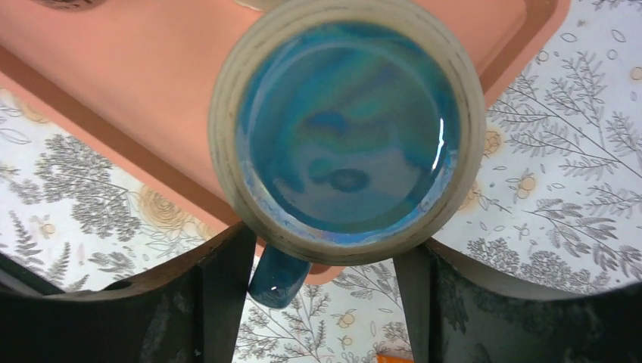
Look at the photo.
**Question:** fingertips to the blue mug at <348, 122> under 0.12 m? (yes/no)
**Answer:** Yes

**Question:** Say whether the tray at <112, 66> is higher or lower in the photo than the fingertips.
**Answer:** Higher

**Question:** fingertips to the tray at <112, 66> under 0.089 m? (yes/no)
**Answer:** No

